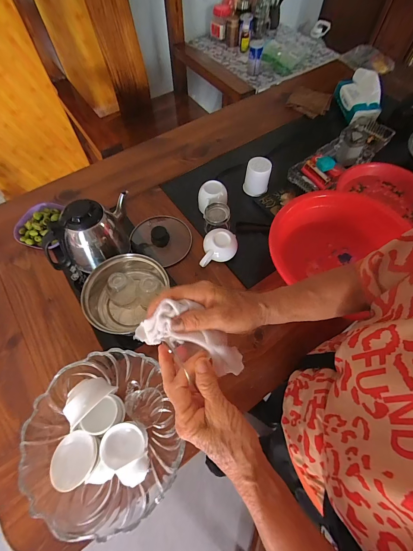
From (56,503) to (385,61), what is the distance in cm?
158.4

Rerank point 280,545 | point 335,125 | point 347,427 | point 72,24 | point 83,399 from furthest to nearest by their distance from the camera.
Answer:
point 72,24 > point 335,125 > point 83,399 > point 347,427 > point 280,545

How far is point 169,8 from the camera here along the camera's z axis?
1.08 metres

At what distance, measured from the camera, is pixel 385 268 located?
1.064 feet

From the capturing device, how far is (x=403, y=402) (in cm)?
22.7

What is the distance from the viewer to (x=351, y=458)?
10.37 inches

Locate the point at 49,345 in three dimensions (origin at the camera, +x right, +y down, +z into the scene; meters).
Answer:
(-0.321, 0.142, 0.537)

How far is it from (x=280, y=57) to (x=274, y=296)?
1461 mm

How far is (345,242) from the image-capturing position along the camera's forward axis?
620 mm

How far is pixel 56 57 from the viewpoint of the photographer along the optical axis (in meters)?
1.06

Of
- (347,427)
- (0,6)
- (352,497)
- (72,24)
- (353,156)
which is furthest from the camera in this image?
(72,24)

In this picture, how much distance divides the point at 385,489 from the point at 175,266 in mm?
497

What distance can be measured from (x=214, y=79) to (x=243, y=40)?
454 mm

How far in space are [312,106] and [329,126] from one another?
101mm

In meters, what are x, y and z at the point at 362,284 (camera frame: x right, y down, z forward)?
(0.203, 0.011, 0.343)

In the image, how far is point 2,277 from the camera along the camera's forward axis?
1.989 ft

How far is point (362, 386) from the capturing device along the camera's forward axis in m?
0.28

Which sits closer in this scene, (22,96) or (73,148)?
(22,96)

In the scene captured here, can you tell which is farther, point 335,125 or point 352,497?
point 335,125

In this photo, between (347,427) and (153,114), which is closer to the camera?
(347,427)

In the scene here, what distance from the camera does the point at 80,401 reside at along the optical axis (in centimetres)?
38.9

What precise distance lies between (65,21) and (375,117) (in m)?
1.28

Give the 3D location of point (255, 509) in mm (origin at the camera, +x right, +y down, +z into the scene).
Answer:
(43, 208, 235)
